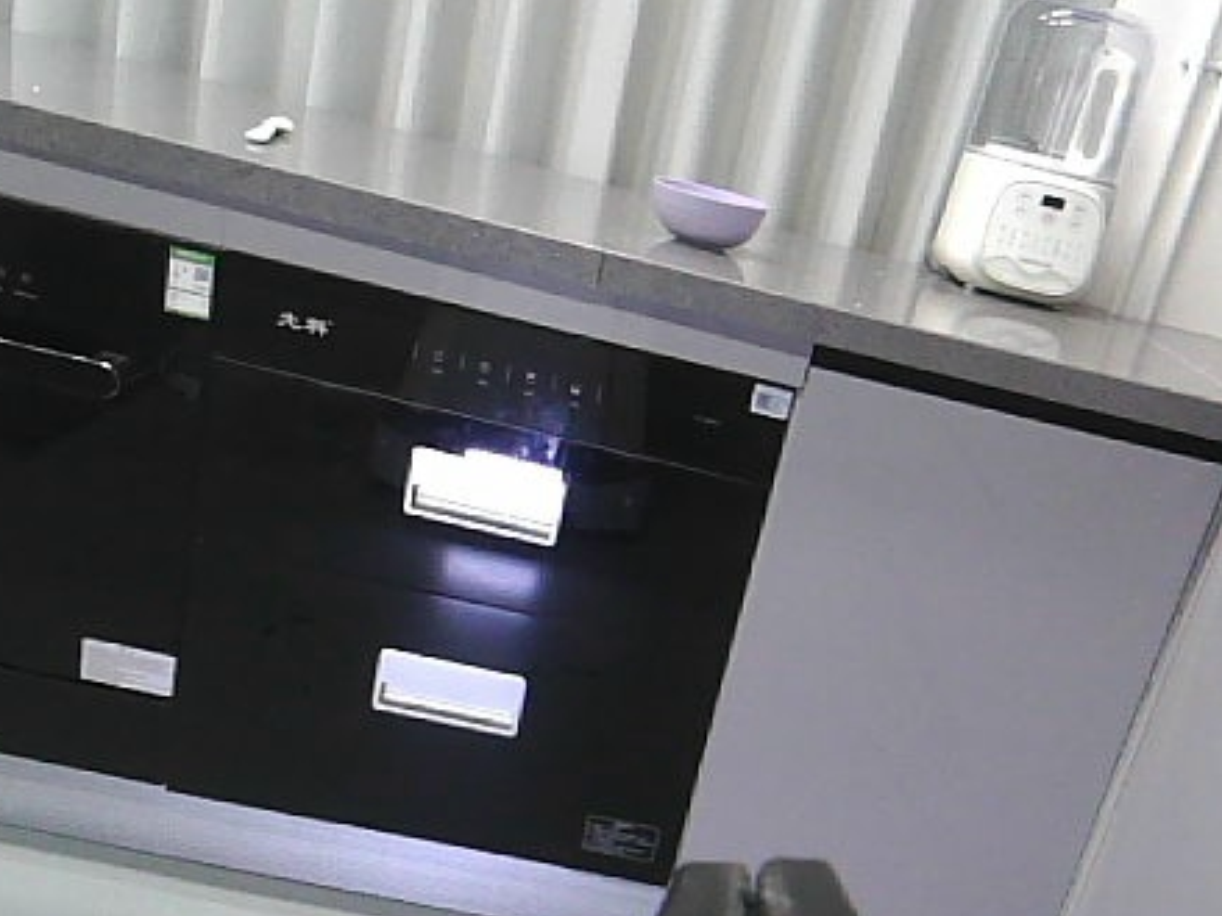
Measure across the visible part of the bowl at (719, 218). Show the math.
True size ≈ 11.5 cm
Edges: (656, 203), (756, 228)
Size in pixels = √((756 − 656)² + (228 − 203)²) = 103 px
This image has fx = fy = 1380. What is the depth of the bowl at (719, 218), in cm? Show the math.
Depth = focal length × true size ÷ size in pixels = 1380 × 11.5 ÷ 103 = 154.1 cm
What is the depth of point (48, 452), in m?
1.469
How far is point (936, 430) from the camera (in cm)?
146.9
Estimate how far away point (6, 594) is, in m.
1.533
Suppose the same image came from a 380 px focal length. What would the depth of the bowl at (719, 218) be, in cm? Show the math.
Depth = focal length × true size ÷ size in pixels = 380 × 11.5 ÷ 103 = 42.4 cm
